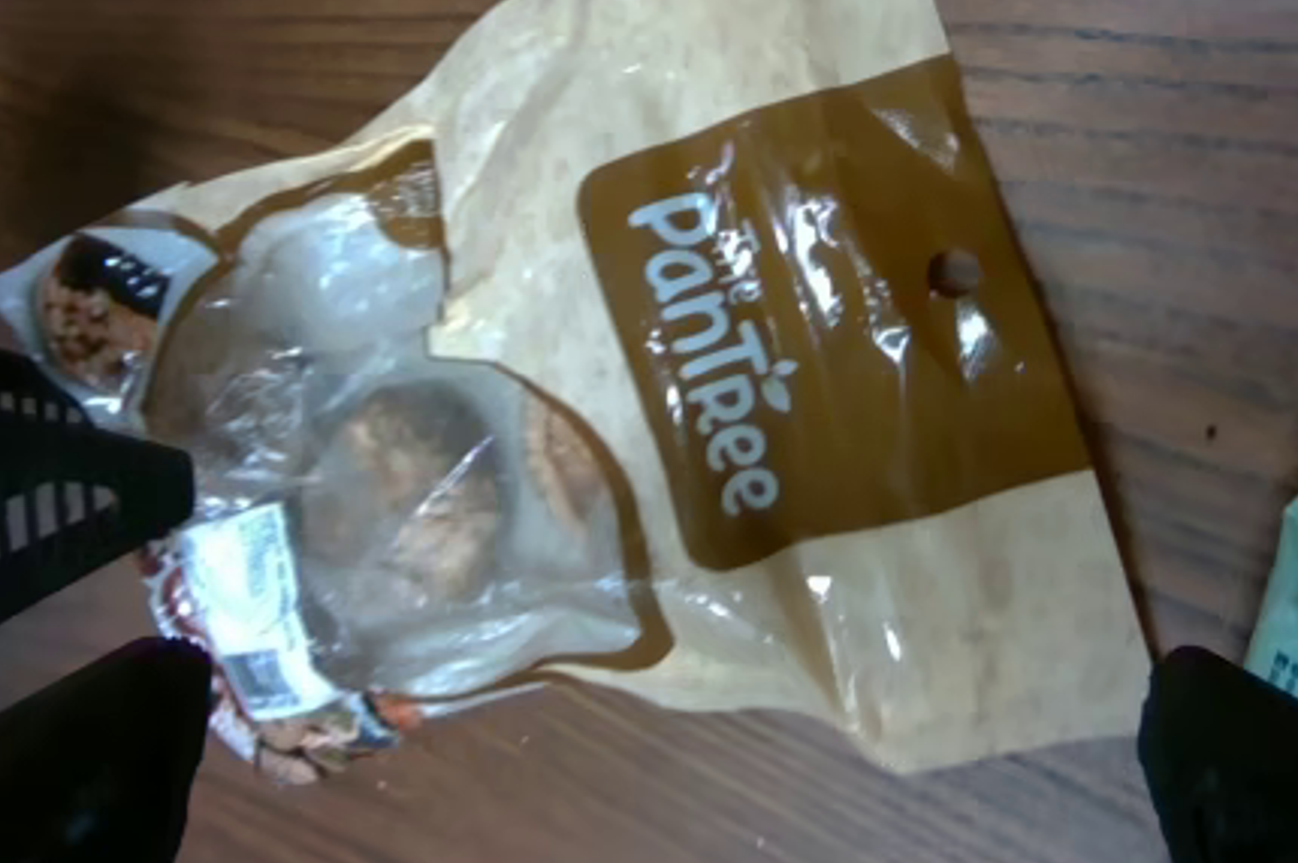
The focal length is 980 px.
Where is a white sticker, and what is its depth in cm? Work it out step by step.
Position in the image: (236, 553)
Edges: (226, 519), (287, 715)
Span in the image = √((287 − 226)² + (715 − 519)²) = 205 px
Actual span ≈ 4.8 cm
Depth = focal length × actual span / span in the image = 980 × 4.8 / 205 = 22.9 cm
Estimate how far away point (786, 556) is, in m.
0.174
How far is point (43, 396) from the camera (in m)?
0.253
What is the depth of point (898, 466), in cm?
16.3
